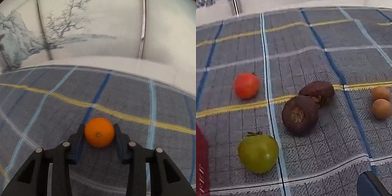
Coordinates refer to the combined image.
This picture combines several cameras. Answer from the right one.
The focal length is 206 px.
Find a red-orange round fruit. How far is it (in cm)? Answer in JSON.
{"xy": [246, 86], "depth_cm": 25.5}
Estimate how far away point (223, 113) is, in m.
0.259
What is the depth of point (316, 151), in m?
0.205
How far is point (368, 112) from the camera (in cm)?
22.9
